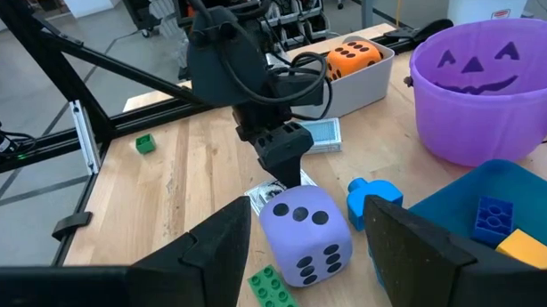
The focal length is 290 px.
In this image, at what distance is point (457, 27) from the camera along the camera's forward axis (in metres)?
0.39

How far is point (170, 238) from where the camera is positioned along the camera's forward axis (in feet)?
1.33

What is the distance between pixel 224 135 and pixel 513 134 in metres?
0.44

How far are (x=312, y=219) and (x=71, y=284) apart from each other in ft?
0.87

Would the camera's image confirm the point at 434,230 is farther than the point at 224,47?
No

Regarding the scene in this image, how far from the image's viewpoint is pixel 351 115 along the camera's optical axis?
1.725 feet

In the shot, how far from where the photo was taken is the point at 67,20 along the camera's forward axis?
5185mm

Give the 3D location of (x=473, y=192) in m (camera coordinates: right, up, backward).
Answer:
(0.227, -0.044, -0.318)

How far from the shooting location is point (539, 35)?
355 mm

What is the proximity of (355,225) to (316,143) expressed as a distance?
15.6 centimetres

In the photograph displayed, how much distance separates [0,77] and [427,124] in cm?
547.1

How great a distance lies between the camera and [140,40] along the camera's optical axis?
410.2 cm

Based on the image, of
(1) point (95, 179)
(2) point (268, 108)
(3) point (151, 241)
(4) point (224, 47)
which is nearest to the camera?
(4) point (224, 47)

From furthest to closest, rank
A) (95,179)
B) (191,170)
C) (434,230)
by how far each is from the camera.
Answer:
(95,179) → (191,170) → (434,230)

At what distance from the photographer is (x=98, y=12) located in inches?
204.86

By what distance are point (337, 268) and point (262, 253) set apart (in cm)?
9.8

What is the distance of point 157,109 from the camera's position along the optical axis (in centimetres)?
67.2

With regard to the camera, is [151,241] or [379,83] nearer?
[151,241]

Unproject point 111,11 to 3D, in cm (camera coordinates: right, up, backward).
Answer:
(-291.1, 256.7, -520.5)

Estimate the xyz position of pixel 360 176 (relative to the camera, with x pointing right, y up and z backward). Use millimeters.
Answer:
(126, -34, -414)

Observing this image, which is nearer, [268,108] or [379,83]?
[268,108]

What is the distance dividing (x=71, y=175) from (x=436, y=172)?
7.905ft

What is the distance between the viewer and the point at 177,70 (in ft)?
9.88
